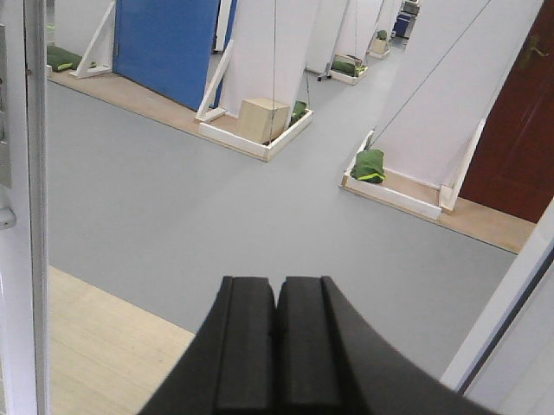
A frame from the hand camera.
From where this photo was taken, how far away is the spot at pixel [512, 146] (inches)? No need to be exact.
111 inches
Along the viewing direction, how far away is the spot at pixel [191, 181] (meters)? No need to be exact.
2.34 meters
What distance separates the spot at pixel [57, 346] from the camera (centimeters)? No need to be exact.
124 centimeters
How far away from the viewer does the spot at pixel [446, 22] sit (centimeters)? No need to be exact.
268 centimeters
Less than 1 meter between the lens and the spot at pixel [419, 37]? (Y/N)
N
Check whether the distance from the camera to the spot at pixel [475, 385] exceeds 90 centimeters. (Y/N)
N
